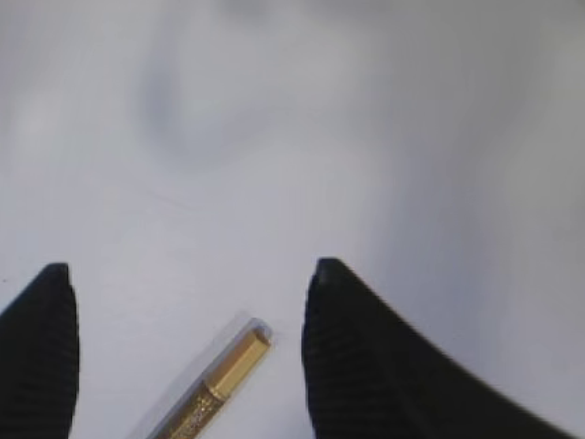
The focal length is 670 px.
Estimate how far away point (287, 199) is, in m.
0.299
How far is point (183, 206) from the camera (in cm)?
30.3
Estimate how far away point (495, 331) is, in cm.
29.8
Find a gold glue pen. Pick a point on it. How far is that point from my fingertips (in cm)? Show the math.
Where the fingertips would meet: pixel (187, 279), depth ≈ 12.1 cm
Gold glue pen: pixel (199, 416), depth ≈ 30.3 cm
Forward = object depth − fingertip depth = 30.3 − 12.1 = 18.2 cm
Right of the fingertips ≈ 0.4 cm
Down from the fingertips ≈ 10.0 cm
Distance = √(forward² + right² + down²) = √(18.2² + 0.4² + 10.0²) = 20.8 cm
